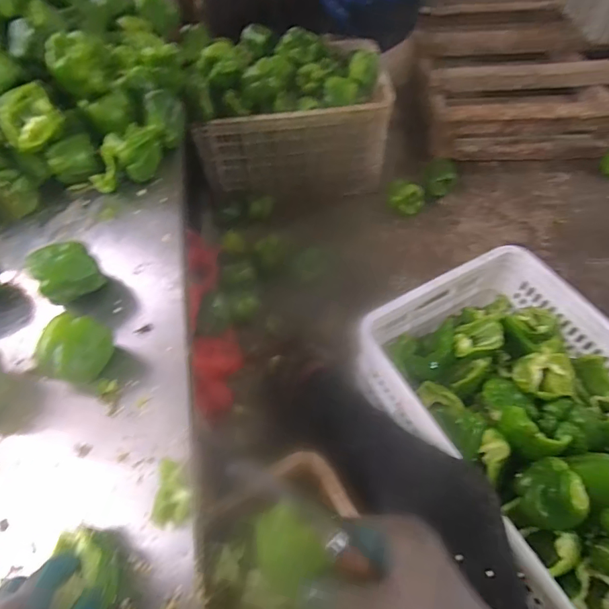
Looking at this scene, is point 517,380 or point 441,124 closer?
point 517,380

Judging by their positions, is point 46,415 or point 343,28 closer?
point 46,415

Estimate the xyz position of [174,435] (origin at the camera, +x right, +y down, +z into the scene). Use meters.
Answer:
(-0.157, 0.158, 0.508)

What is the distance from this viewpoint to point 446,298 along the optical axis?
802 millimetres

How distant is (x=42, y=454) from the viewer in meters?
0.504

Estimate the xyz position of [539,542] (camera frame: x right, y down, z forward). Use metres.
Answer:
(0.322, 0.326, 0.578)

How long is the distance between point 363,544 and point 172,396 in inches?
11.99

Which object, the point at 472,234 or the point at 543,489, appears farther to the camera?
the point at 472,234

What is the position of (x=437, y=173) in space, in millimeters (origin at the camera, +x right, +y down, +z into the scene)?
(391, -383, 1234)

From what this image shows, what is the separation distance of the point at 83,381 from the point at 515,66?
5.294 feet

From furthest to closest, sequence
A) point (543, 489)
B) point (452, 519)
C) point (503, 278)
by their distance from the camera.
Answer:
point (503, 278), point (543, 489), point (452, 519)

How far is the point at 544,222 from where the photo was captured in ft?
4.035

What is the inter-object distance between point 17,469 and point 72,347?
15.4 cm

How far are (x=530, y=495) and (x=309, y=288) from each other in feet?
1.961

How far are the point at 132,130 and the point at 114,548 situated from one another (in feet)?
2.045

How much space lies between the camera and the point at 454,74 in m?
1.295

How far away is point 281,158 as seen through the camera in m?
1.149

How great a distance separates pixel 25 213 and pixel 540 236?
1.193 m

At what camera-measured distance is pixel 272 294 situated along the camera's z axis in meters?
1.040

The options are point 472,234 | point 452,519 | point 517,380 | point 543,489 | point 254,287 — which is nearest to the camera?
point 452,519

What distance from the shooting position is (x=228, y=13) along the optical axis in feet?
3.976

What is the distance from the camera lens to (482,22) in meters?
1.535

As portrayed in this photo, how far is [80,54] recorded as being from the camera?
0.674 meters
